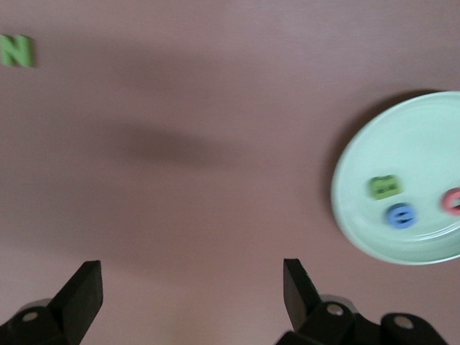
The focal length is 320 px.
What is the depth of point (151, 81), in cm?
33.7
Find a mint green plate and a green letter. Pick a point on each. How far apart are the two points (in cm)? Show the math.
Mint green plate: at (423, 134), depth ≈ 33.4 cm
Green letter: at (384, 186), depth ≈ 35.4 cm
Gap in the image plane ≈ 6.6 cm
Depth gap = 35.4 − 33.4 = 2.0 cm
Total distance = √(gap in the image plane² + depth gap²) = √(6.6² + 2.0²) = 6.9 cm
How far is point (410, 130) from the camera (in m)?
0.334
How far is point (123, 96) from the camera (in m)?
0.345
